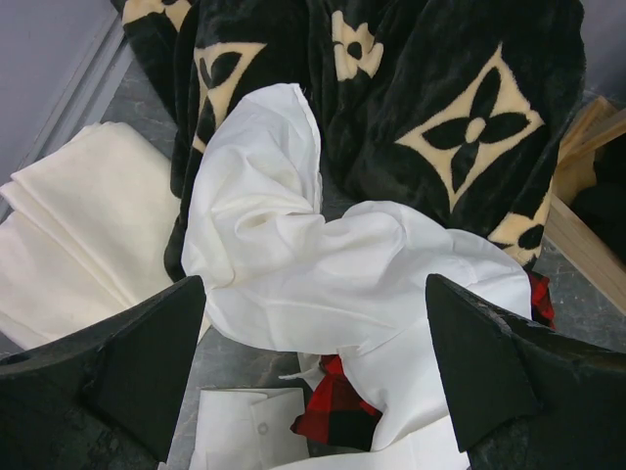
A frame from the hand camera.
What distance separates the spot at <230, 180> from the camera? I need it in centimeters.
That's 31.6 cm.
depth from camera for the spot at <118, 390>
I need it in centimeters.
It's roughly 8.6 cm from the lens.
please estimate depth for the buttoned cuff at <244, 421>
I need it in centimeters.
The camera is 38.6 cm from the buttoned cuff at <244, 421>.
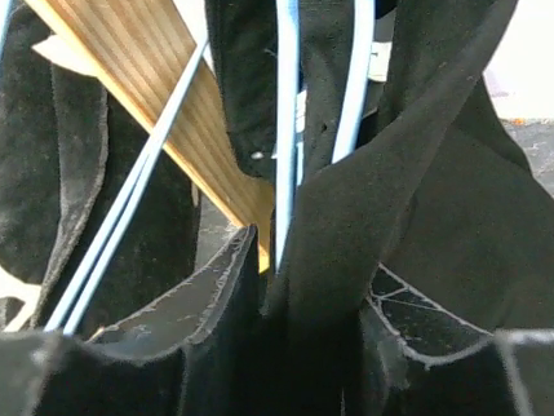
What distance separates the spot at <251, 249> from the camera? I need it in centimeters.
That's 12.3 cm.
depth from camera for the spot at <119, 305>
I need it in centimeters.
It's roughly 44.2 cm from the lens.
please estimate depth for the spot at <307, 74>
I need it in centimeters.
The camera is 14.0 cm from the spot at <307, 74>.
